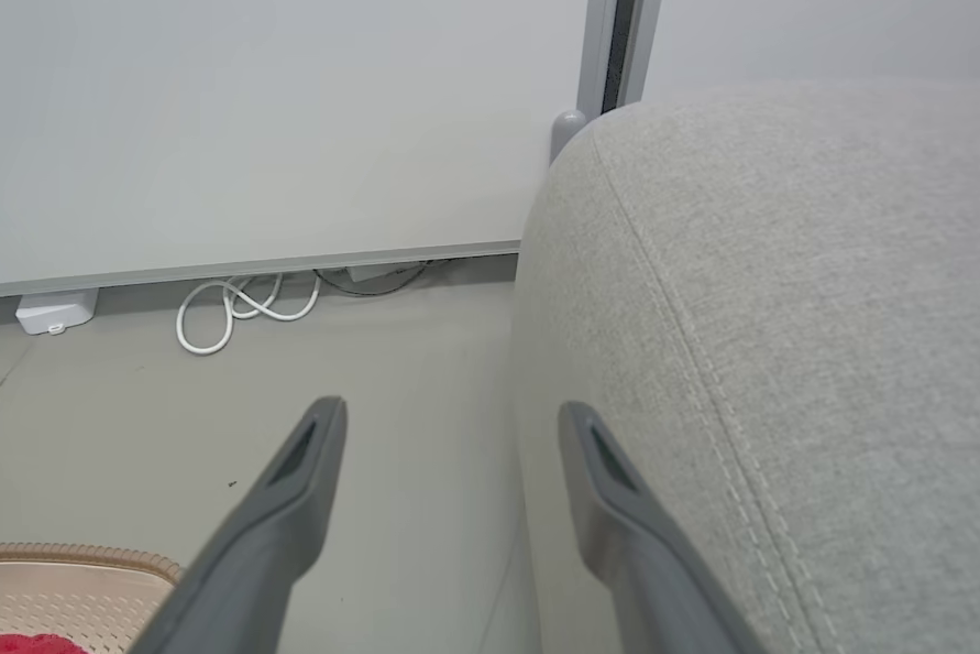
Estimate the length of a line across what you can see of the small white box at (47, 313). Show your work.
Physical size ~ 10.2 cm
Endpoints: (17, 317), (94, 309)
Size in the image = sqrt((94 - 17)**2 + (317 - 309)**2) = 77 px
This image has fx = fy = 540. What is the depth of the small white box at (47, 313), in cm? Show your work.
Depth = focal length * physical size / size in the image = 540 * 10.2 / 77 = 71.5 cm
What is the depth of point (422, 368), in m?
0.681
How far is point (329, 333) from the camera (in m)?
0.732
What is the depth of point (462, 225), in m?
0.703
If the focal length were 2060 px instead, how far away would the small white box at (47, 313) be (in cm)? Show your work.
Depth = focal length * physical size / size in the image = 2060 * 10.2 / 77 = 272.9 cm
